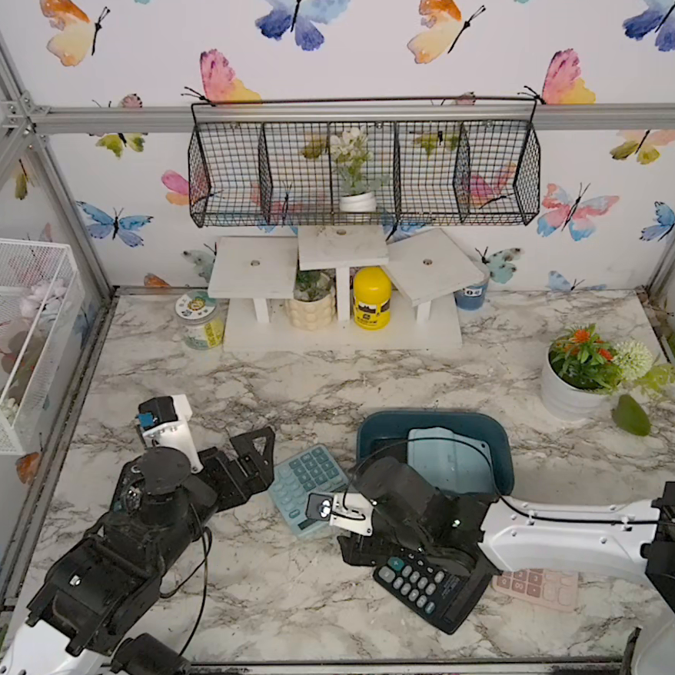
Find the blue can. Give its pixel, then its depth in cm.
(471, 298), 117.4 cm
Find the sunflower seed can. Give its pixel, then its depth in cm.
(204, 317), 108.0 cm
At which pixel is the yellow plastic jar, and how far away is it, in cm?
(371, 284), 107.7 cm
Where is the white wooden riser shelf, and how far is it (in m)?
(361, 290), 1.087 m
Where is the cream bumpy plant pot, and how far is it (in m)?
(314, 299), 1.130 m
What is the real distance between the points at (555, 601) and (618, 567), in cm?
38.1
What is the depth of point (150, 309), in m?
1.207
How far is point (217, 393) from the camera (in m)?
1.072
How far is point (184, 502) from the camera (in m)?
0.536
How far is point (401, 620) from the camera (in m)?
0.824
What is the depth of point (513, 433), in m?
1.019
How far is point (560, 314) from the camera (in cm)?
119.6
